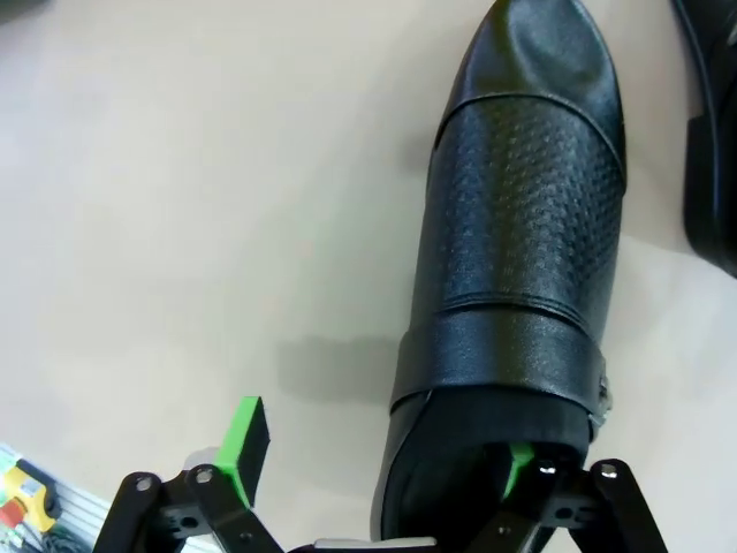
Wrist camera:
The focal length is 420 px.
How far away does the black dress shoe at x=523, y=230 sit from the point where this was shot? Answer in m. 0.117
Say how far the black dress shoe at x=523, y=230 is from the bench at x=173, y=174. Answer in m. 0.162
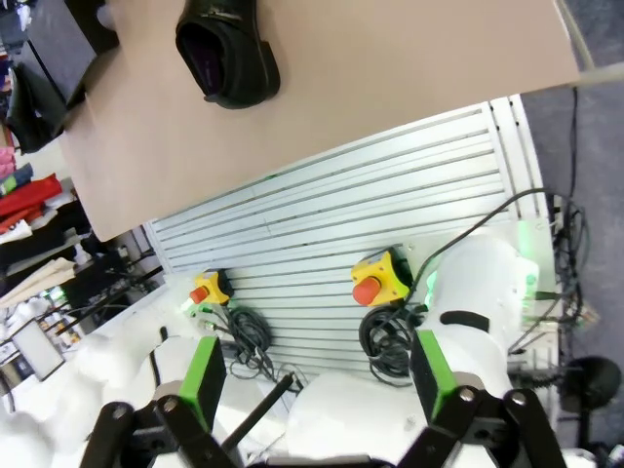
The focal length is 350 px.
How far away does the shoe at x=225, y=48 sit from the point where this was shot? Answer in m. 0.356
Say how far the spot at x=574, y=149 is from the shoe at x=225, y=48. Answer in m. 1.129
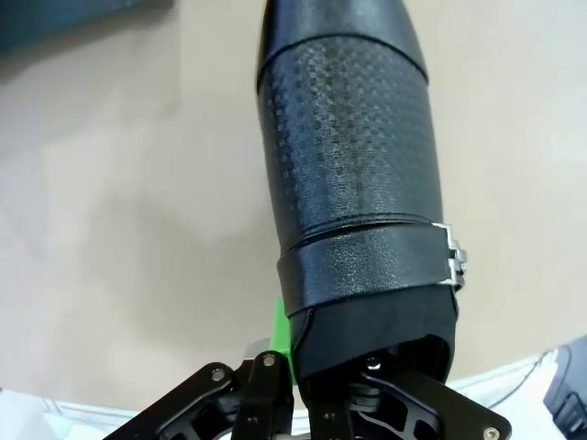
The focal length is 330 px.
How far away does the shoe at x=353, y=174 sit from the point where this was shot? Answer in m. 0.100
Say how far the shoe at x=353, y=174 is from the spot at x=159, y=332. Answer in m. 0.240
